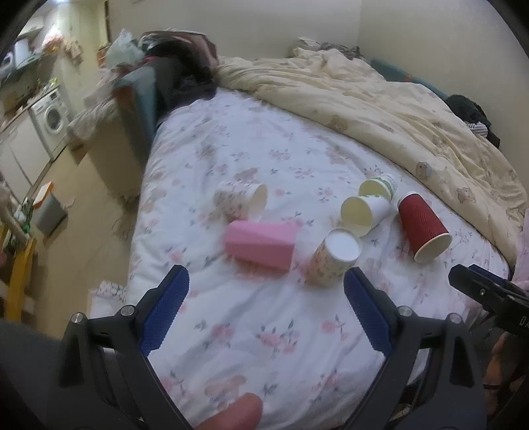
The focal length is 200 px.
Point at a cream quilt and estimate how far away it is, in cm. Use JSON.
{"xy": [380, 109], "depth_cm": 59.1}
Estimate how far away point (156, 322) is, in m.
0.068
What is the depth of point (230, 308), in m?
0.241
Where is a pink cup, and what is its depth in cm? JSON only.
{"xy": [261, 245], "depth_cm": 26.2}
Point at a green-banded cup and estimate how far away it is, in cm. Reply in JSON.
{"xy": [379, 187], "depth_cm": 34.0}
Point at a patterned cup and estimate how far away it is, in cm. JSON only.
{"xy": [332, 256], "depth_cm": 23.7}
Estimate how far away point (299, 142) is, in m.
0.528
